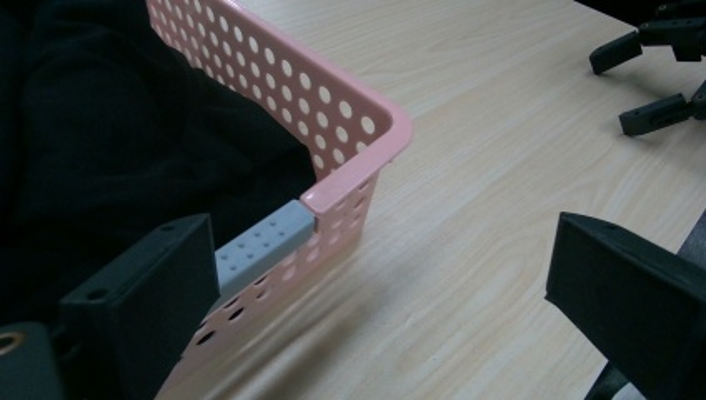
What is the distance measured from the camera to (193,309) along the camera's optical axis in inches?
3.05

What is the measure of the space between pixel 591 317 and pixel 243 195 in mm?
168

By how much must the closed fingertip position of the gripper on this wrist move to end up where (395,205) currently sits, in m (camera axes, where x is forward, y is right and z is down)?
(0.116, 0.017, -0.003)

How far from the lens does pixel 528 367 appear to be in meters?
0.17

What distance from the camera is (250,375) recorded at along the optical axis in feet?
0.53

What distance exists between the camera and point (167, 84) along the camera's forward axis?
188 millimetres

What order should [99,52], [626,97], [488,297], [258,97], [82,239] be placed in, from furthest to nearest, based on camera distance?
1. [626,97]
2. [258,97]
3. [488,297]
4. [99,52]
5. [82,239]

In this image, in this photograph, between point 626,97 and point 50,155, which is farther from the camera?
point 626,97

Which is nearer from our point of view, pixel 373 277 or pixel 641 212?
pixel 373 277

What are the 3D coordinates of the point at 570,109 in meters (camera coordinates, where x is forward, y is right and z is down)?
(0.316, 0.194, -0.080)

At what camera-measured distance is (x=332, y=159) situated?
8.11 inches

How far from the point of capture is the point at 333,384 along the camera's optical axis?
0.16 meters

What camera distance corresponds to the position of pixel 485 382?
0.552 ft

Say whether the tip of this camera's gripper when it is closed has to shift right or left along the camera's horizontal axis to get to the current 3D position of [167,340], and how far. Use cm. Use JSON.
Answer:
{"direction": "left", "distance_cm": 4.6}

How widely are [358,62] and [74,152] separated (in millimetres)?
253

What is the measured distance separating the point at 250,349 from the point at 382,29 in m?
0.33

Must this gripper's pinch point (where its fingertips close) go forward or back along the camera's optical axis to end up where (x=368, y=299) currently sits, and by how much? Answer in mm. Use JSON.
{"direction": "forward", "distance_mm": 76}

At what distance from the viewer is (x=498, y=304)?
0.19m

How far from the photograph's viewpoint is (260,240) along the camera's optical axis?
0.11m

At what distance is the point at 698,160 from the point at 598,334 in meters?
0.32

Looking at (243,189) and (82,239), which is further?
(243,189)

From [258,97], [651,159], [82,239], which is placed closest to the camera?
[82,239]

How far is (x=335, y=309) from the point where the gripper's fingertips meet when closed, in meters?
0.09

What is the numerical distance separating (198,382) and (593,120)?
1.143ft

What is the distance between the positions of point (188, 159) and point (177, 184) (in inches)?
1.01

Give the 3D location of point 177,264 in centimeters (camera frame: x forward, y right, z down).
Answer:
(7.1, -3.4, 1.3)

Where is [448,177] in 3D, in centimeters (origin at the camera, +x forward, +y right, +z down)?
(24.9, 6.7, -1.5)
